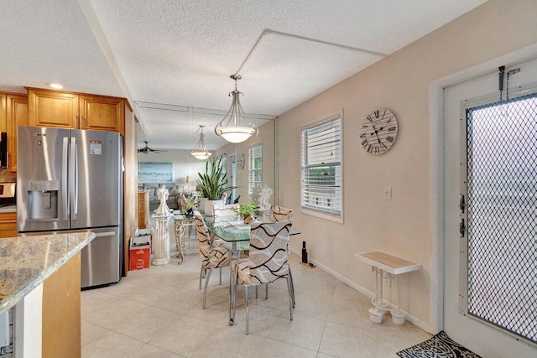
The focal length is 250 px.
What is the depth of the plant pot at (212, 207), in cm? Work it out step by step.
Endpoints: (204, 204), (224, 204)
Physical span: about 27.5 cm
Span in pixels = 224 - 204 = 20 px
Depth = focal length * physical span / span in pixels = 250 * 27.5 / 20 = 343.8 cm
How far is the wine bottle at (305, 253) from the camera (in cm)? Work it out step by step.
Endpoints: (303, 240), (304, 263)
Physical span: about 34.5 cm
Span in pixels = sqrt((304 - 303)^2 + (263 - 240)^2) = 23 px
Depth = focal length * physical span / span in pixels = 250 * 34.5 / 23 = 375.0 cm
